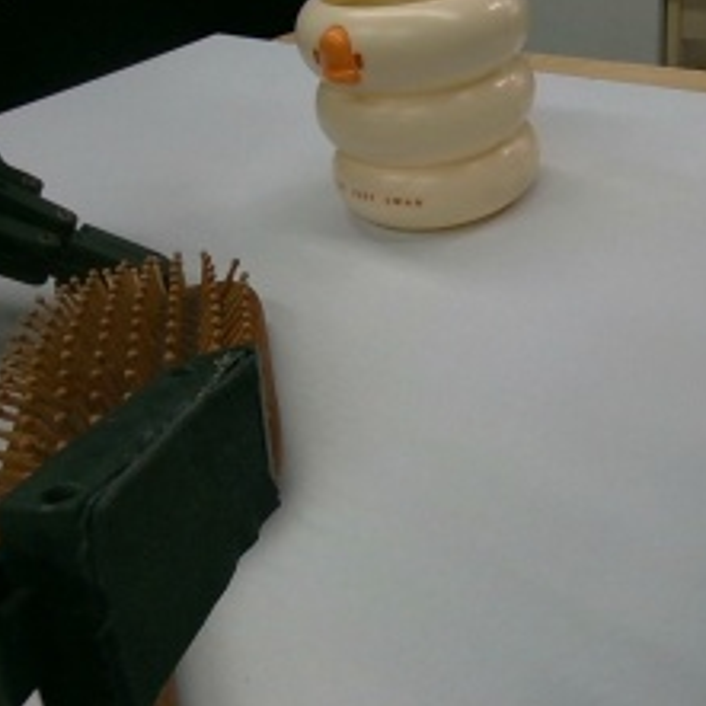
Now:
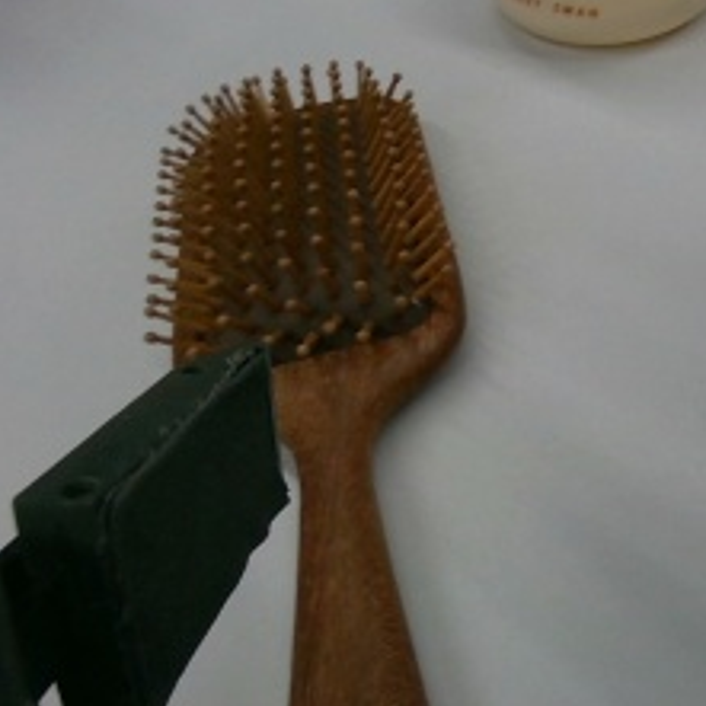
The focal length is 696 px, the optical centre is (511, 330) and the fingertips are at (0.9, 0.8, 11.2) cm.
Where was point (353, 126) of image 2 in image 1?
[183, 302]
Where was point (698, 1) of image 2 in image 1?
[512, 188]
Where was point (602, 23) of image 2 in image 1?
[428, 210]
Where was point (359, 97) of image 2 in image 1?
[201, 280]
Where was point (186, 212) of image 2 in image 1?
[14, 386]
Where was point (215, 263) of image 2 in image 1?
[32, 426]
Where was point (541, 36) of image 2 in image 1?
[383, 225]
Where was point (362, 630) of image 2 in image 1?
out of view
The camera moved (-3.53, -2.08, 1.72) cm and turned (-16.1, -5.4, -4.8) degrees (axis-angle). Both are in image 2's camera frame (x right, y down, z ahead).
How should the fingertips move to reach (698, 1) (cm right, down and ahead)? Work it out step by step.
Same point in image 1: (512, 188)
Lens distortion: small
With the camera's turn undone = (512, 188) rotated by (16.1, 5.4, 4.8) degrees = (604, -32)
Shift in x = 604 - 698 = -94 px
Pixels from centre = 604 - 511 = 93 px
Depth = (focal length × move right - pixels from centre × move ahead) / shift = (696 × (-3.53) - 93 × 1.72) / (-94) = (-2456.88 - 159.96) / (-94) = -2616.84 / (-94) = 27.8 cm
Right of the camera = (x - centre x) × depth / focal length = (698 - 511) × 27.8 / 696 = 7.5 cm
Down from the camera = (y - centre y) × depth / focal length = (1 - 330) × 27.8 / 696 = -13.1 cm
Offset = (right, down, depth) - fingertips = (7.5, -13.1, 27.8) - (0.9, 0.8, 11.2) = (6.6, -13.9, 16.6) cm
Between the fingers? no
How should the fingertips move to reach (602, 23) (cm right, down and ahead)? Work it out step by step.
Same point in image 1: (428, 210)
Lens distortion: small
With the camera's turn undone = (428, 210) rotated by (16.1, 5.4, 4.8) degrees = (510, -11)
Shift in x = 510 - 602 = -92 px
Pixels from centre = 510 - 511 = -1 px
Depth = (focal length × move right - pixels from centre × move ahead) / shift = (696 × (-3.53) - (-1) × 1.72) / (-92) = (-2456.88 - (-1.72)) / (-92) = -2455.16 / (-92) = 26.7 cm
Right of the camera = (x - centre x) × depth / focal length = (602 - 511) × 26.7 / 696 = 3.5 cm
Down from the camera = (y - centre y) × depth / focal length = (23 - 330) × 26.7 / 696 = -11.8 cm
Offset = (right, down, depth) - fingertips = (3.5, -11.8, 26.7) - (0.9, 0.8, 11.2) = (2.6, -12.6, 15.5) cm
Between the fingers? no
